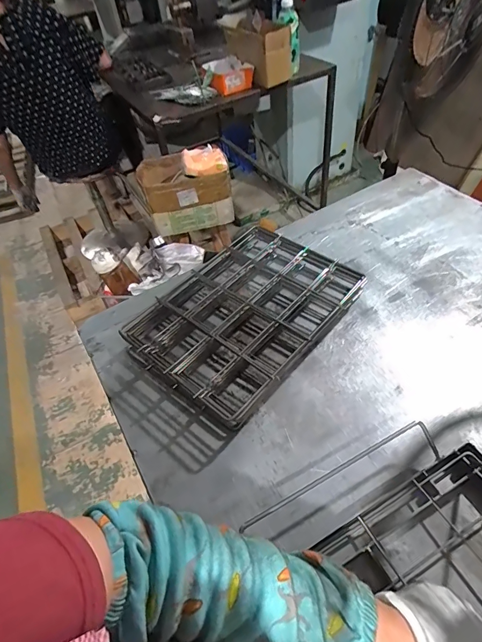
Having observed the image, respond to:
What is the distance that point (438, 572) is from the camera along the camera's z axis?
0.38 metres

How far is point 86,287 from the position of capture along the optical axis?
2.28 metres

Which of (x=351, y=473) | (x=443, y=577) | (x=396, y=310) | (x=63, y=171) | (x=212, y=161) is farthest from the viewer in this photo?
(x=63, y=171)

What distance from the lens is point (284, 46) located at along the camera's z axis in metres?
1.41

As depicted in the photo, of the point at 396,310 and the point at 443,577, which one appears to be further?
the point at 396,310

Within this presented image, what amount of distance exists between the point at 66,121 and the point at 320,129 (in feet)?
4.23

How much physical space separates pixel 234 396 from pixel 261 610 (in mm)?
266

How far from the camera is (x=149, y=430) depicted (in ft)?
1.68

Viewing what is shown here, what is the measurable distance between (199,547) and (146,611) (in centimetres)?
5.5

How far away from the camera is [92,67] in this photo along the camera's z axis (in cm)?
160.7

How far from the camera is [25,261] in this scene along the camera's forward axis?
2.41 m

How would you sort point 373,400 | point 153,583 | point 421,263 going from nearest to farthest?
point 153,583
point 373,400
point 421,263

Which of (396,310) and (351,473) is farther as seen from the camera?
(396,310)

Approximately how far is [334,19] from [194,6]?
2.203 ft

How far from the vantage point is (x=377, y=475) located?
44.7cm

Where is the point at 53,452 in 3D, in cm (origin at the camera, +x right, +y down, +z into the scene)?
(-70.1, 49.1, 142.6)

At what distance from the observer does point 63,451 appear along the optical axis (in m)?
1.43

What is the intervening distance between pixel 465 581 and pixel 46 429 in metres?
1.55

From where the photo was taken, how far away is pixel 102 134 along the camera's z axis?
5.475 feet

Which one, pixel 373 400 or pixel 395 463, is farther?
pixel 373 400

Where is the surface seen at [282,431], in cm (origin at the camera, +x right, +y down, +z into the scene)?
(5.2, 14.1, 48.7)

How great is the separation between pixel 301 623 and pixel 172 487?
21.5 centimetres

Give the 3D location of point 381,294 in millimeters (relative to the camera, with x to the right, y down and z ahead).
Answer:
(233, -44, 631)
